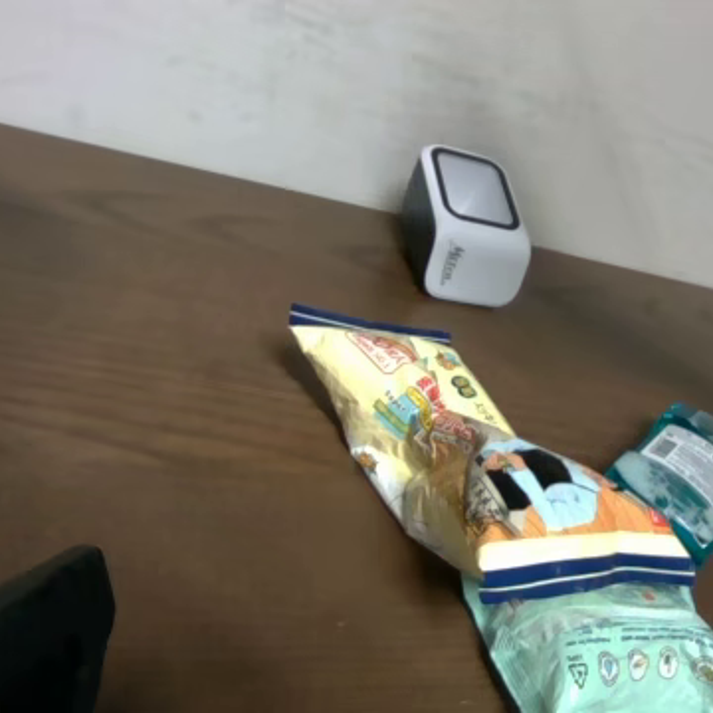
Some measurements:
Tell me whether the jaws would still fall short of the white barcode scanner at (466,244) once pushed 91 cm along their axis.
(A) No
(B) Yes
A
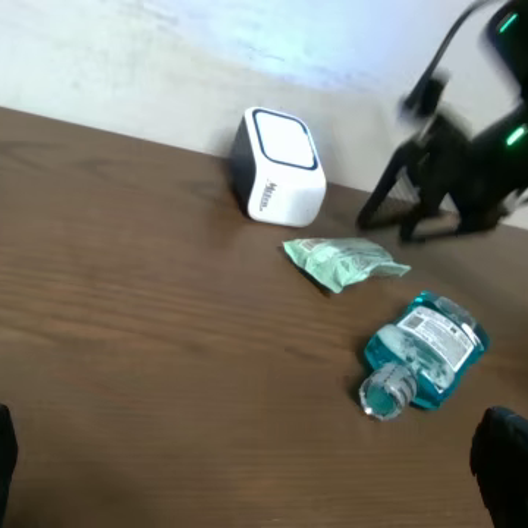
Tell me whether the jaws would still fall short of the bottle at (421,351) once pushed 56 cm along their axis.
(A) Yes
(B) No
B
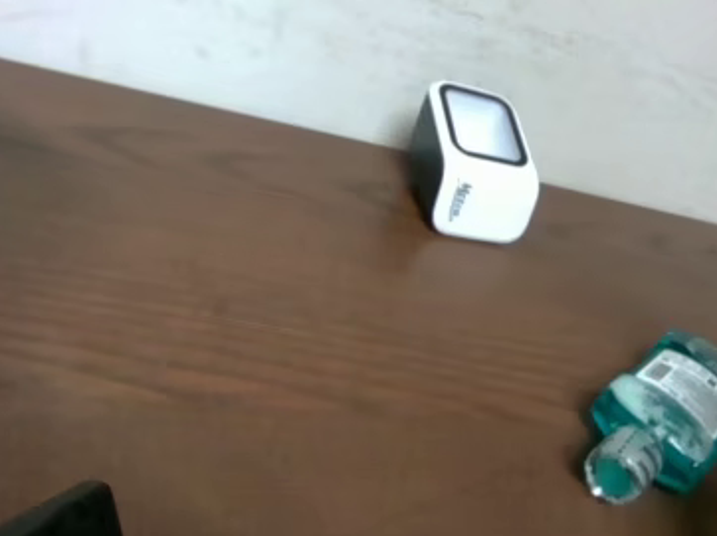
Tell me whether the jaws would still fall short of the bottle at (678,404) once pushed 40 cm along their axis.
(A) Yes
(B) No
B
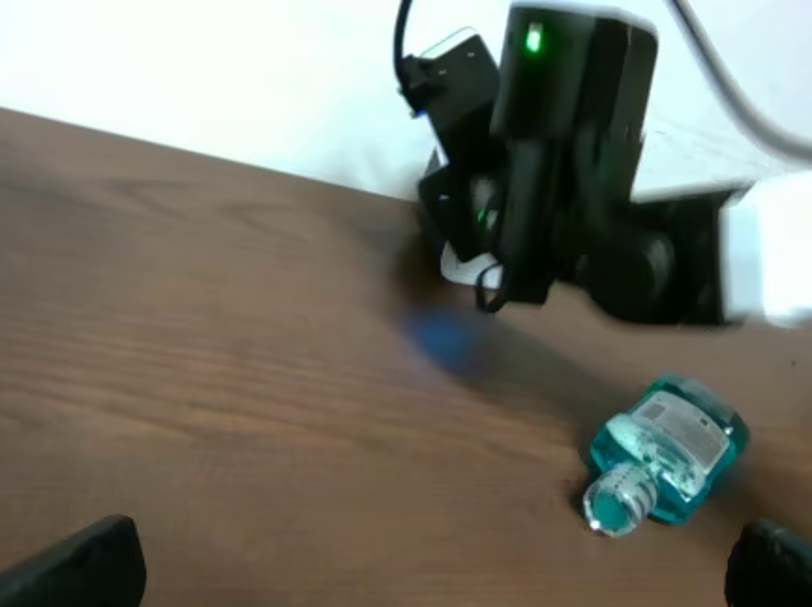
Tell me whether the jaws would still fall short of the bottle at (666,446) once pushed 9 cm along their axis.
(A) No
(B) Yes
B
